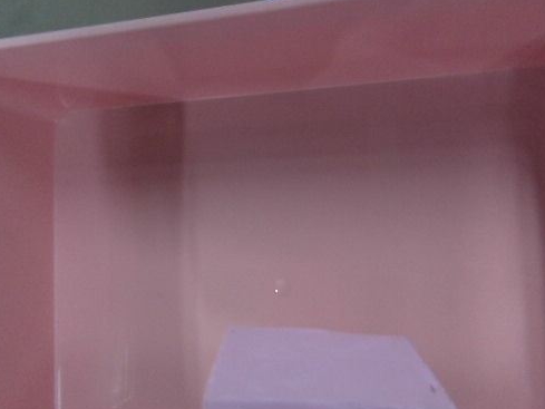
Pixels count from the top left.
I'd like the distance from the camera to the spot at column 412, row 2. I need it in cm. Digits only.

18.3

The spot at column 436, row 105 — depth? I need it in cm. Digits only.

26.7

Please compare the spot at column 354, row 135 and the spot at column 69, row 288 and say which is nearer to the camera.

spot at column 354, row 135

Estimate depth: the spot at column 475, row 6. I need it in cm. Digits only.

18.5

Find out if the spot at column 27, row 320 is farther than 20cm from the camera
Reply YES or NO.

YES

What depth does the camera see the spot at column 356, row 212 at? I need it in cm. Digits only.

27.8

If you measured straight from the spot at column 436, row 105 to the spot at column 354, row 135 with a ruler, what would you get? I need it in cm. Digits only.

4.5

